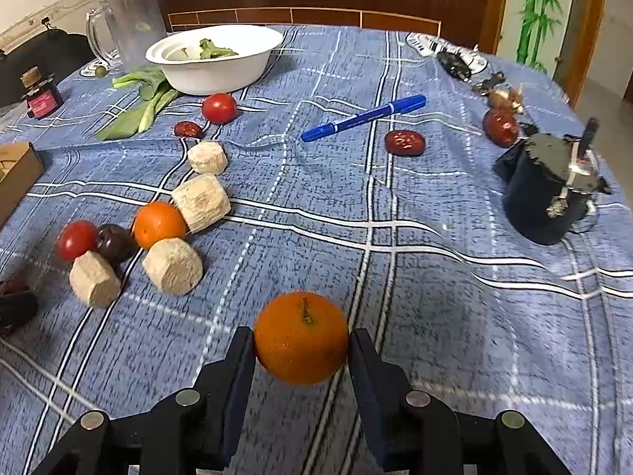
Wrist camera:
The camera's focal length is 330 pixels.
Width-wise, the orange at x=299, y=331 comes in at 0.03 m.
Comparing the tomato at x=220, y=107 and the orange at x=299, y=331, the smaller distance from the camera belongs to the orange.
The 3D distance between the blue pen at x=413, y=102 and the orange at x=299, y=331 comes to 0.26 m.
